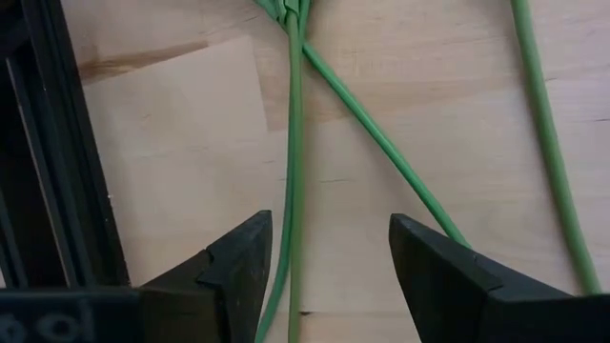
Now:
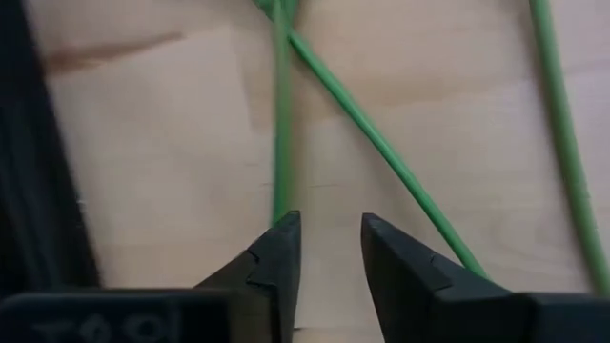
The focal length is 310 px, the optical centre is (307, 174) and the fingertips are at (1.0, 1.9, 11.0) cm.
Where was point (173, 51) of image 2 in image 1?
[196, 60]
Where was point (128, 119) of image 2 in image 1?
[153, 120]
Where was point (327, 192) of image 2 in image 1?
[338, 187]
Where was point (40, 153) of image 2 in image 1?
[75, 152]
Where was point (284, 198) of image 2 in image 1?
[298, 192]
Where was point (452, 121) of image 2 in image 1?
[448, 123]
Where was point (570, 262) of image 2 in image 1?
[554, 248]
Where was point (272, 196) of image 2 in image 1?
[286, 191]
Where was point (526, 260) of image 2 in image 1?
[516, 248]
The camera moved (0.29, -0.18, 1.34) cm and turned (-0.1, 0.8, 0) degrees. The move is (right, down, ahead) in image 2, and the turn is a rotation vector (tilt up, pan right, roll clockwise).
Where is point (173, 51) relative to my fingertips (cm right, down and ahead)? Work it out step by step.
In image 1: (196, 60)
Lens distortion: small
Corrected for the turn = (196, 60) rotated by (0.1, -0.8, 0) degrees = (191, 59)
Parallax in x = 191 - 173 = 18 px
Pixels from centre = 191 - 307 = -116 px
Depth = (focal length * move right - pixels from centre * move ahead) / parallax = (310 * 0.29 - (-116) * 1.34) / 18 = (89.9 - (-155.44)) / 18 = 245.34 / 18 = 13.6 cm
Right of the camera = (x - centre x) * depth / focal length = (173 - 307) * 13.6 / 310 = -5.9 cm
Down from the camera = (y - centre y) * depth / focal length = (51 - 174) * 13.6 / 310 = -5.4 cm
From the fingertips = (right, down, depth) - fingertips = (-5.9, -5.4, 13.6) - (1.0, 1.9, 11.0) = (-6.9, -7.3, 2.6) cm
Between the fingers? no
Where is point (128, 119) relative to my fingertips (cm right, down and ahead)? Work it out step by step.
In image 1: (153, 120)
Lens distortion: small
Corrected for the turn = (153, 120) rotated by (0.1, -0.8, 0) degrees = (148, 119)
Parallax in x = 148 - 128 = 20 px
Pixels from centre = 148 - 307 = -159 px
Depth = (focal length * move right - pixels from centre * move ahead) / parallax = (310 * 0.29 - (-159) * 1.34) / 20 = (89.9 - (-213.06)) / 20 = 302.96 / 20 = 15.1 cm
Right of the camera = (x - centre x) * depth / focal length = (128 - 307) * 15.1 / 310 = -8.7 cm
Down from the camera = (y - centre y) * depth / focal length = (119 - 174) * 15.1 / 310 = -2.7 cm
From the fingertips = (right, down, depth) - fingertips = (-8.7, -2.7, 15.1) - (1.0, 1.9, 11.0) = (-9.7, -4.6, 4.1) cm
Between the fingers? no
